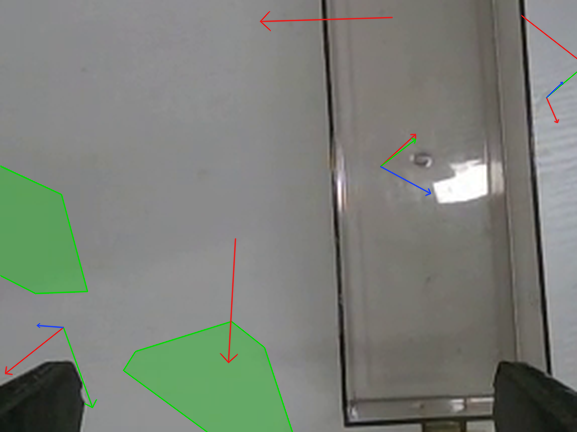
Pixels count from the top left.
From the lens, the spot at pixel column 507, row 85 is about 36 cm away.
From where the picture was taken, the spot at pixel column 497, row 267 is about 35 cm away.
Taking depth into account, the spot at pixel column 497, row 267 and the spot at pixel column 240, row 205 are 12 cm apart.
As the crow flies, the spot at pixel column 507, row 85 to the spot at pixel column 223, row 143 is 13 cm.
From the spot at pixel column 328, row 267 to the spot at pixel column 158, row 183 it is 9 cm.
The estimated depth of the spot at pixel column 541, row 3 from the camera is 36 cm.
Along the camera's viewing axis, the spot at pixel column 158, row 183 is 37 cm out.
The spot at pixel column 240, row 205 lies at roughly 37 cm from the camera.
